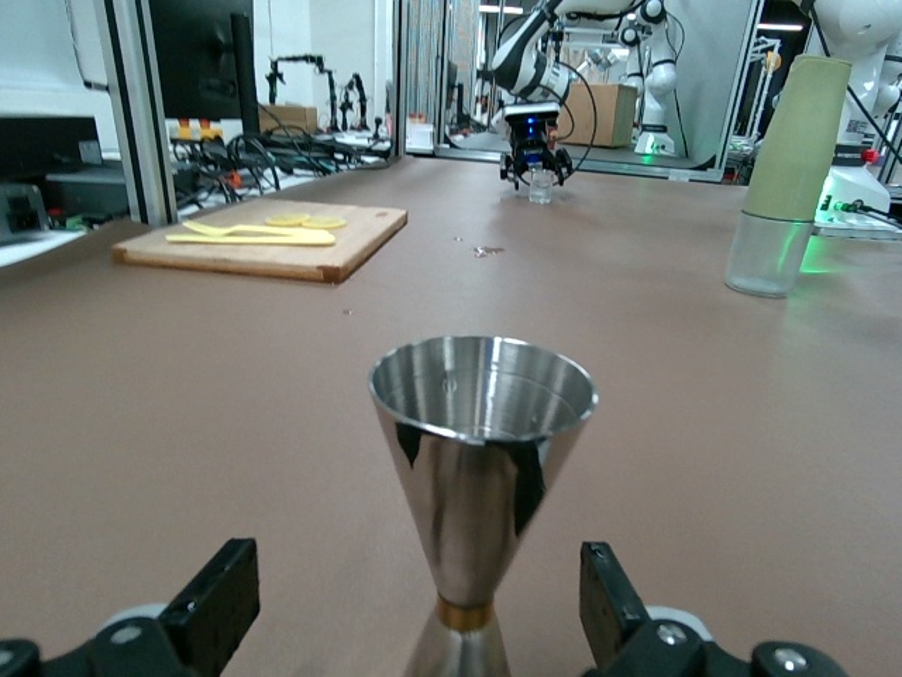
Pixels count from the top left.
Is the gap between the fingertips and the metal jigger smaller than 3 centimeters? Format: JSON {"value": false}
